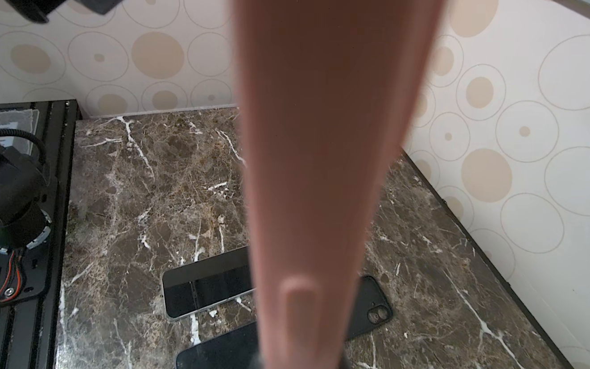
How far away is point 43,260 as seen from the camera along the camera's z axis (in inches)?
17.24

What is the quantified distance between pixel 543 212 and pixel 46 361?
770 mm

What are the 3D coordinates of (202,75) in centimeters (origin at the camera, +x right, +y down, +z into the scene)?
(-22.2, -24.9, 71.2)

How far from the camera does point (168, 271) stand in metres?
0.47

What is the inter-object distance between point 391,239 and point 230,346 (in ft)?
1.10

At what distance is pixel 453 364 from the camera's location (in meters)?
0.47

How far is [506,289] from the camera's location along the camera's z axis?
57.1 centimetres

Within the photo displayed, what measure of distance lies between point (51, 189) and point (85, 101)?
242mm

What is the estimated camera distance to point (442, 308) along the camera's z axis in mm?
521

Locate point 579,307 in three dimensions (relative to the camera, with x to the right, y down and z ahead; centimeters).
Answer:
(47.5, 19.1, 50.5)

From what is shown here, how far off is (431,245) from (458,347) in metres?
0.17

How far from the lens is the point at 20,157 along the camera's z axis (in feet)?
1.24

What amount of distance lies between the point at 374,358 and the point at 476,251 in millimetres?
314

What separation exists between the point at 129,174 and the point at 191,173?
0.11 m

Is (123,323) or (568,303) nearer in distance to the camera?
(123,323)

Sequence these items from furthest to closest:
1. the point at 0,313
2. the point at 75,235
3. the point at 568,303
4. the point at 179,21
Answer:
the point at 179,21
the point at 568,303
the point at 75,235
the point at 0,313

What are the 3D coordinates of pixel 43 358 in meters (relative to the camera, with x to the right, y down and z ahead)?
(-0.303, 0.195, 0.382)

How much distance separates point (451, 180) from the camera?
0.69 metres

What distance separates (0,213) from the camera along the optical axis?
357 millimetres

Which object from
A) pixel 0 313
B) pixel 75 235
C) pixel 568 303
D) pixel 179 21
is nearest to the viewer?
pixel 0 313

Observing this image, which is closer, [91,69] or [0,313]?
[0,313]

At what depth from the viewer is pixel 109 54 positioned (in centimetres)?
60.7

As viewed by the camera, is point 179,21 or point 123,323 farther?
point 179,21
